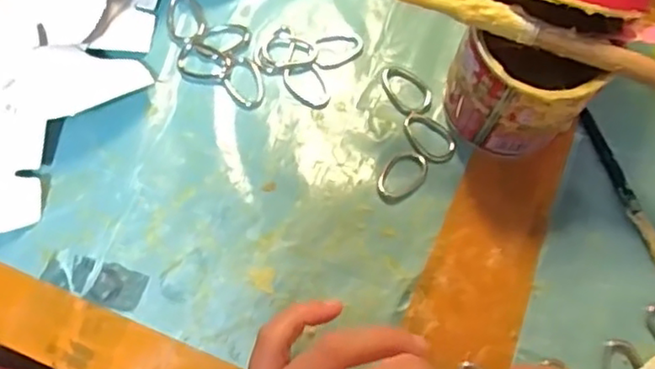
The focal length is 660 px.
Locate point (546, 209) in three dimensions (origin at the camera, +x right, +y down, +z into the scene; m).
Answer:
(0.109, 0.012, 0.325)

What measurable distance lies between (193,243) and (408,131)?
12.1 cm

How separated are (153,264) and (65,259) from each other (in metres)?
0.04

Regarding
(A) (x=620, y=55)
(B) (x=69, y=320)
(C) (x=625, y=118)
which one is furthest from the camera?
(C) (x=625, y=118)

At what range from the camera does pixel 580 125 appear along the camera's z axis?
340 mm

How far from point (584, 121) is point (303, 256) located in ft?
0.53

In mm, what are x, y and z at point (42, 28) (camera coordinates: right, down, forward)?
(-134, -73, 308)

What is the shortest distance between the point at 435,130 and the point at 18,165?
0.20 meters

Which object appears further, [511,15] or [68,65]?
[68,65]

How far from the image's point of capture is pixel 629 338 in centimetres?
30.8

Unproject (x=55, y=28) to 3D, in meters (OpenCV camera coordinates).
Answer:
(-0.129, -0.074, 0.311)

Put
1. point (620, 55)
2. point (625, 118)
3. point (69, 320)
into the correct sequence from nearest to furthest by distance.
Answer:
1. point (620, 55)
2. point (69, 320)
3. point (625, 118)

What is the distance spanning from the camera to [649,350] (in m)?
0.30

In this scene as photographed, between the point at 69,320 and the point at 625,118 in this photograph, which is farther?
the point at 625,118

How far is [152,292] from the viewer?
31.0 centimetres

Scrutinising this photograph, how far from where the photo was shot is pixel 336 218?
319 millimetres

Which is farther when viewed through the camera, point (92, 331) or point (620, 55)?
point (92, 331)

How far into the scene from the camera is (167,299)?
308mm

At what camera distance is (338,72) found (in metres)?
0.34

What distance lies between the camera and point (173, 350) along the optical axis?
0.30 metres

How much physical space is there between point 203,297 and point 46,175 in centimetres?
10.1

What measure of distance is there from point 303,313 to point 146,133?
0.13m

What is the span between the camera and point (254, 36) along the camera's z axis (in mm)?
348
